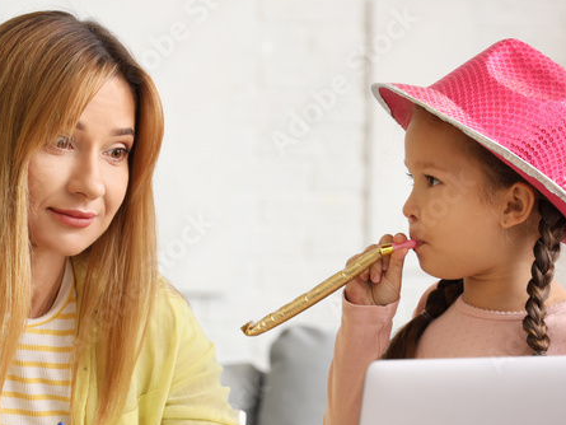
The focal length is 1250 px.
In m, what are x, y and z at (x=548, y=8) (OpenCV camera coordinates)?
(0.82, -0.63, 3.94)

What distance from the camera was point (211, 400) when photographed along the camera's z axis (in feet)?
5.08

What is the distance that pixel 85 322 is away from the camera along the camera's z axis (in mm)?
1516

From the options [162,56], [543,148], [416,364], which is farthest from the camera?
[162,56]

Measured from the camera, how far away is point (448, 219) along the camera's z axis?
1293 mm

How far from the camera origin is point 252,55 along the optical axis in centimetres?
380

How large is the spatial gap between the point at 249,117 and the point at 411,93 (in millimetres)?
2538

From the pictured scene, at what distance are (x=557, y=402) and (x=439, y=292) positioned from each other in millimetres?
448

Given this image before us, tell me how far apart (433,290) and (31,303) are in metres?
0.49

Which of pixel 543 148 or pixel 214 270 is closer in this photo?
pixel 543 148

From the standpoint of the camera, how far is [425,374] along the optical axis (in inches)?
37.0

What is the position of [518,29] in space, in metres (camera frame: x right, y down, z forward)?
(0.73, -0.56, 3.92)

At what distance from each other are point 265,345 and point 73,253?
226 cm

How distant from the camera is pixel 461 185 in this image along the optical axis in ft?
4.25

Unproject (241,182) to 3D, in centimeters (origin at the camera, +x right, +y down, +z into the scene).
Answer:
(-13, -9, 378)

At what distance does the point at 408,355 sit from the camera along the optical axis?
141 centimetres

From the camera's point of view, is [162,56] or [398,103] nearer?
[398,103]

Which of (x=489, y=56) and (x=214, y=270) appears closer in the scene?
(x=489, y=56)

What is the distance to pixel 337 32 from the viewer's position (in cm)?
385

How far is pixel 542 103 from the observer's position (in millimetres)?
1297

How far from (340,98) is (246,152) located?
34 centimetres

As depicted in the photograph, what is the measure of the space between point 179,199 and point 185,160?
0.11m

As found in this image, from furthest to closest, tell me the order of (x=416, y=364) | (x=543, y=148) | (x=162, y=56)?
(x=162, y=56) → (x=543, y=148) → (x=416, y=364)
